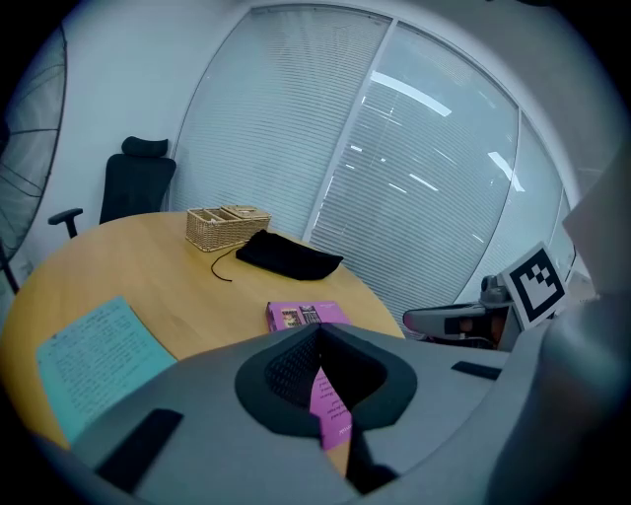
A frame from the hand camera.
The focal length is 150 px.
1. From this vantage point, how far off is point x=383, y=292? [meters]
0.811
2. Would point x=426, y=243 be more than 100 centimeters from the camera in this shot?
Nope
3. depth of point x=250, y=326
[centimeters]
22.9
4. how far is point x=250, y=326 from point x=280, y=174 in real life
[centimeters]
67.9
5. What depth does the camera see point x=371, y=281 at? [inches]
31.4
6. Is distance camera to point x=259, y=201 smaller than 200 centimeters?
Yep
